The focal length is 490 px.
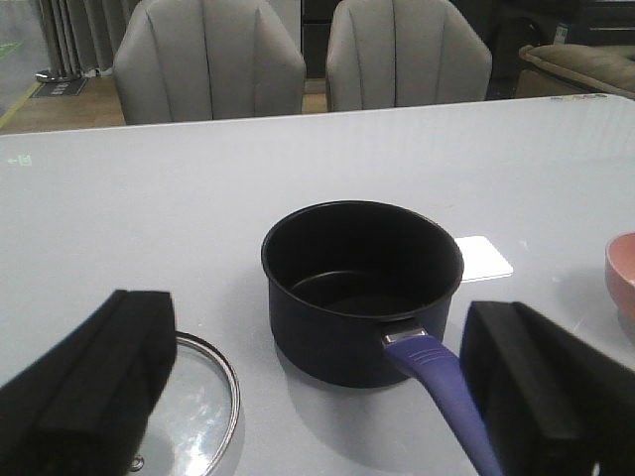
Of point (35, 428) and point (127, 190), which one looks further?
point (127, 190)

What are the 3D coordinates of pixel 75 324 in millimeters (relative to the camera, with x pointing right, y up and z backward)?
(-226, -101, -456)

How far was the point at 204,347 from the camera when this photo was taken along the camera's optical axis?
0.422 m

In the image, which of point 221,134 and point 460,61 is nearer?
point 221,134

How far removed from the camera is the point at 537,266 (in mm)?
538

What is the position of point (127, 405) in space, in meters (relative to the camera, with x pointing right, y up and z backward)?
(-0.031, -0.031, -0.080)

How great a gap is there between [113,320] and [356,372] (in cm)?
31.3

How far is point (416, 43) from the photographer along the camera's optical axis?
1.405 metres

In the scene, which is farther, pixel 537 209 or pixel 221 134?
pixel 221 134

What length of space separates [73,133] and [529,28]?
1948 mm

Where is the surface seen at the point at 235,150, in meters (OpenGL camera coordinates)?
(-0.136, 0.108, -0.800)

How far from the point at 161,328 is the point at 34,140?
0.844 m

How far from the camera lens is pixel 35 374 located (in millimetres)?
77

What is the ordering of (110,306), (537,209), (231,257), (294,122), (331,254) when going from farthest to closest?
(294,122) > (537,209) > (231,257) > (331,254) > (110,306)

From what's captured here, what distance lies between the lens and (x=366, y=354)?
367mm

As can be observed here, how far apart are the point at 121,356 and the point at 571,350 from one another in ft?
0.247

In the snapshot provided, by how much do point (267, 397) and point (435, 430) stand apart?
13.1 centimetres

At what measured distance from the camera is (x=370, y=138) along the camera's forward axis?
0.857m

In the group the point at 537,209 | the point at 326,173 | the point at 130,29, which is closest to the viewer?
the point at 537,209

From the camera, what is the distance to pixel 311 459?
0.348 meters

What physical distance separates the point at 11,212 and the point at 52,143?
21.8cm

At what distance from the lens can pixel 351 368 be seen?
379 millimetres

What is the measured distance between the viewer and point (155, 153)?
2.557ft
